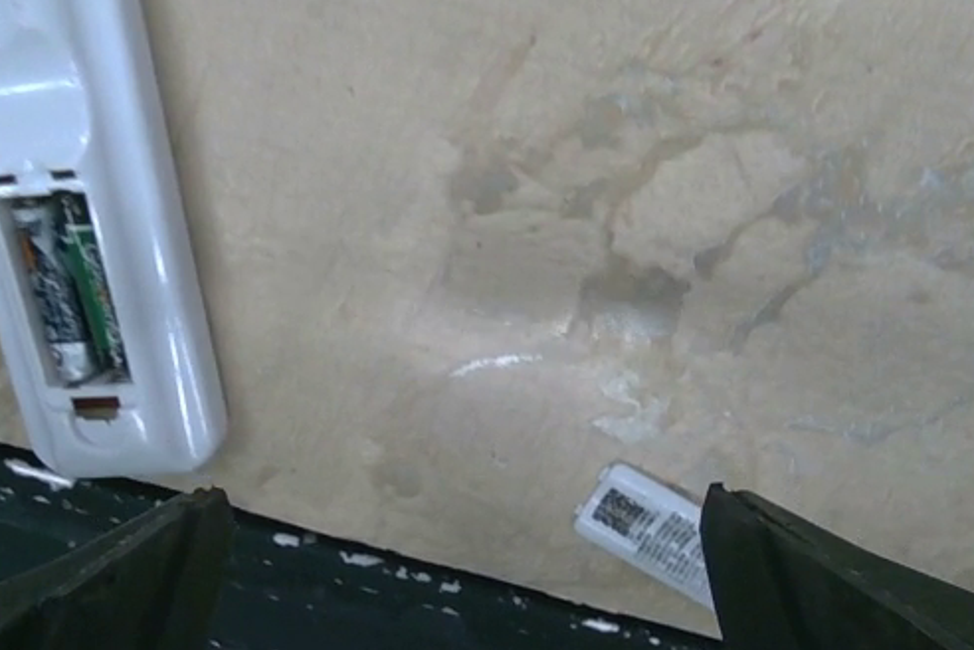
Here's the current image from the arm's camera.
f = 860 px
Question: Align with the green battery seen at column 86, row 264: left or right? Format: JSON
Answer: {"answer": "left"}

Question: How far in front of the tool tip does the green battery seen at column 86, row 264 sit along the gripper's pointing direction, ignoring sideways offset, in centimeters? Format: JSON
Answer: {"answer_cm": 6.2}

